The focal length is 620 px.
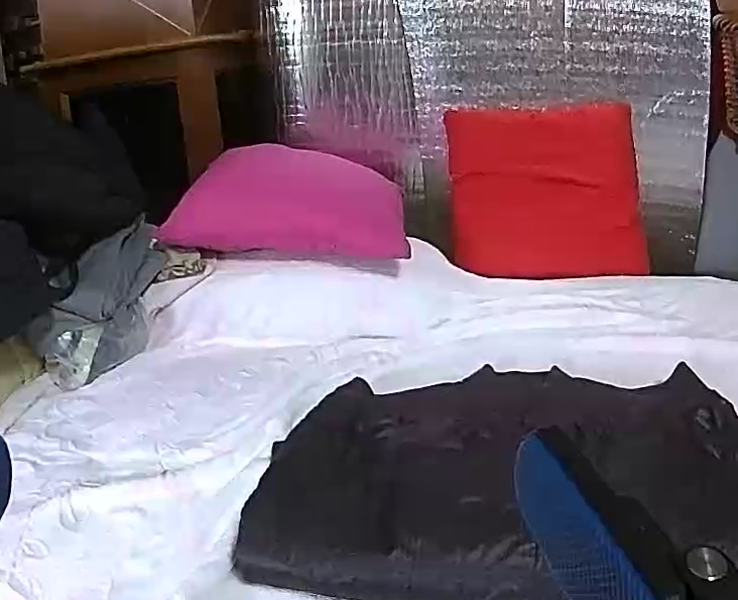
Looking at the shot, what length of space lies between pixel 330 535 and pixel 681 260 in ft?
3.837

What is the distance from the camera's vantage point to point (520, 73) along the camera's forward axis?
4.044 ft

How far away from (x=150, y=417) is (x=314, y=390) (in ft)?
0.686

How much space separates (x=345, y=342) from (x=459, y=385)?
0.224m

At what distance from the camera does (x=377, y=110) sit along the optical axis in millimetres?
1316

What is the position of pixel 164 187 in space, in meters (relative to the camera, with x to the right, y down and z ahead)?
(-0.423, -0.235, 1.225)

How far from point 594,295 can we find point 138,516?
77.5 cm

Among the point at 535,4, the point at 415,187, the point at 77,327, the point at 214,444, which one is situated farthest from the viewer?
the point at 415,187

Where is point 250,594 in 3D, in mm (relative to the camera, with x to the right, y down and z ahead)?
(-91, 252, 477)

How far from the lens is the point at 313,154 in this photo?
1130 millimetres

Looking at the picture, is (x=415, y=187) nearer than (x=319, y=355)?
No

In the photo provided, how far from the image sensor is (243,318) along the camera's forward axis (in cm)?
95.6

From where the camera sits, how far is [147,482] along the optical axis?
0.605m

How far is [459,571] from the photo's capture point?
441 mm

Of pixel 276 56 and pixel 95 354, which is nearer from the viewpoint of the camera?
pixel 95 354

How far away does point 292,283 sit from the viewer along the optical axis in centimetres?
96.9

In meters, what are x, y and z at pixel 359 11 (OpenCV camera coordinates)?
(-0.004, -0.610, 1.221)

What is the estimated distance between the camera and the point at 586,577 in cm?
8.9

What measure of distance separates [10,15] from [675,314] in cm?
545.7

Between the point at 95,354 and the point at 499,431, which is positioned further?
the point at 95,354

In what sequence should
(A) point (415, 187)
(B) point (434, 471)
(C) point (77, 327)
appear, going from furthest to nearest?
(A) point (415, 187)
(C) point (77, 327)
(B) point (434, 471)

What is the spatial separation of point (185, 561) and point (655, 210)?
3.947 ft

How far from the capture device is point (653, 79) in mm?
1169
